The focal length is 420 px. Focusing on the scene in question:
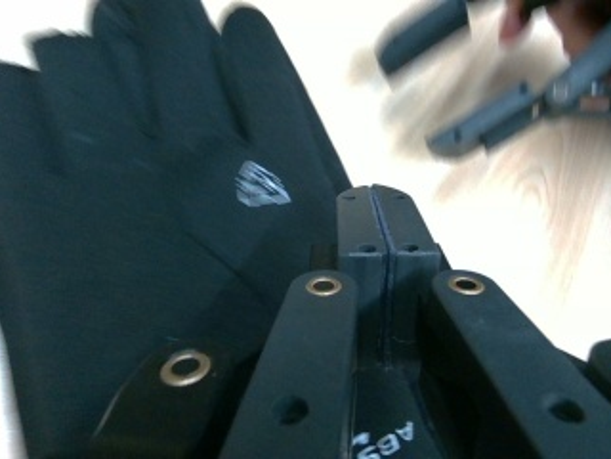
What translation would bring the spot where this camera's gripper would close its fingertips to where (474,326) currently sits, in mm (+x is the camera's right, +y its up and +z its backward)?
(7, -13, 47)

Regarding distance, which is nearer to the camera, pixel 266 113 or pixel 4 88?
pixel 4 88

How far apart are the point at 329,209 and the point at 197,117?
0.06 m

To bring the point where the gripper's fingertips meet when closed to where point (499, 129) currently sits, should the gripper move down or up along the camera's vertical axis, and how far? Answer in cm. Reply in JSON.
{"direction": "up", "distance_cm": 3.9}

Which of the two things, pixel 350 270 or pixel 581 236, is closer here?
pixel 350 270

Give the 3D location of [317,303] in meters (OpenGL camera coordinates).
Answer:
(0.002, -0.013, -0.073)

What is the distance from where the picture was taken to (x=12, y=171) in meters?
0.12

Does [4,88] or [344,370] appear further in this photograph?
[4,88]

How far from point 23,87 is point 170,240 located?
6.8cm

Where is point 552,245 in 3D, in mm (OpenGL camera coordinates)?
(116, -8, -184)

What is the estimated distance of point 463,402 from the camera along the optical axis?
2.49 inches

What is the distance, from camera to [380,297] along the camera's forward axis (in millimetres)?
86

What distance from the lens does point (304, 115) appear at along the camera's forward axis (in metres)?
0.17

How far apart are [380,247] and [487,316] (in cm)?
2.7

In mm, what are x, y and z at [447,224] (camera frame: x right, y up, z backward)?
(61, 2, -172)

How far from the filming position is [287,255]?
14.4 centimetres

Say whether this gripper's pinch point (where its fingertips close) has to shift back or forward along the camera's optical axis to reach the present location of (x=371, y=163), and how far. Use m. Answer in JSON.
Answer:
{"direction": "forward", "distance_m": 0.064}

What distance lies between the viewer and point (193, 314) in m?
0.12

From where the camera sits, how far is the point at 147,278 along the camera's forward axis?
0.12 meters

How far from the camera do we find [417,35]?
16.3 cm

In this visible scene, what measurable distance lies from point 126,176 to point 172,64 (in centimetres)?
5.5

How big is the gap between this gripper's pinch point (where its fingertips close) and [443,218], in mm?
74

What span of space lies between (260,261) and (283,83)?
0.08 meters

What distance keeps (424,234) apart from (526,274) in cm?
11.0

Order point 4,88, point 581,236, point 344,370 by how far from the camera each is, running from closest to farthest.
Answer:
point 344,370 → point 4,88 → point 581,236

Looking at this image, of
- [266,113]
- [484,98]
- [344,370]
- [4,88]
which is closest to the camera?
[344,370]

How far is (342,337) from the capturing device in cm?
6.4
